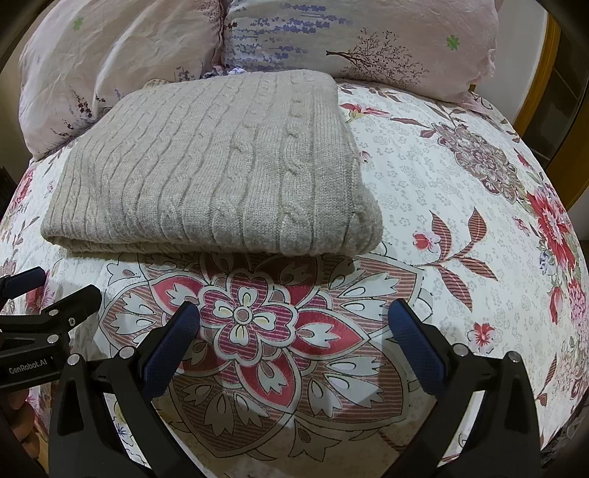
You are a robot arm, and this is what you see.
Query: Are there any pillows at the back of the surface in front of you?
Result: Yes, there are pillows with printed flowers at the back.
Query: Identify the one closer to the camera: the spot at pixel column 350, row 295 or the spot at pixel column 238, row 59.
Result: the spot at pixel column 350, row 295
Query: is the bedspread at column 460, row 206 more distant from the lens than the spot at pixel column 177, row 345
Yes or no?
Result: yes
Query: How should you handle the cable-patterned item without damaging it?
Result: Grip gently, avoid snagging the loops
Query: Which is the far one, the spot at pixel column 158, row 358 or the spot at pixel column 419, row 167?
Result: the spot at pixel column 419, row 167
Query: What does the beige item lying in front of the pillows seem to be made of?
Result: Knitted yarn
